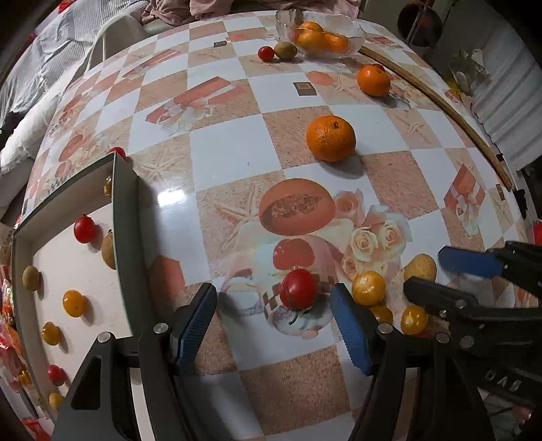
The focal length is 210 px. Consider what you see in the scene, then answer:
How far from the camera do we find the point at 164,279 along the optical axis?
0.414 feet

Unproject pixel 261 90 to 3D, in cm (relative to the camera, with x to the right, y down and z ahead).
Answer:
(-1.1, -14.0, 17.4)

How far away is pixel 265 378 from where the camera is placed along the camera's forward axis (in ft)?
0.365

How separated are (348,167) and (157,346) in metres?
0.166

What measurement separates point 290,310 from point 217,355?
5.6 centimetres

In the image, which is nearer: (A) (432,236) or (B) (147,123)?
(A) (432,236)

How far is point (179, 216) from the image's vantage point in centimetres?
13.8

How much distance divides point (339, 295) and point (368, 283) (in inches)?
0.93

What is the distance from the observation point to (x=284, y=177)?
14.7 cm

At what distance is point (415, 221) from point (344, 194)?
0.066 m

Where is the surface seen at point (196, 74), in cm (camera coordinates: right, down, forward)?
(-9.1, -18.7, 18.4)

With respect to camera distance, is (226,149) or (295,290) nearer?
(295,290)

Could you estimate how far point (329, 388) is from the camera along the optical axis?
4.29 inches

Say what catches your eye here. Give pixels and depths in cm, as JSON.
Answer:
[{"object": "red tomato", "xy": [298, 288], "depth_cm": 11.0}]

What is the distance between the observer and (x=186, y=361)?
0.215 ft

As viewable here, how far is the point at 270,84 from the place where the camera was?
6.96 inches

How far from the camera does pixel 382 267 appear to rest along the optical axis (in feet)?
0.431

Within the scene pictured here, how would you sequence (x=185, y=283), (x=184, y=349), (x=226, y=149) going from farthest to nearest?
(x=226, y=149) > (x=185, y=283) > (x=184, y=349)
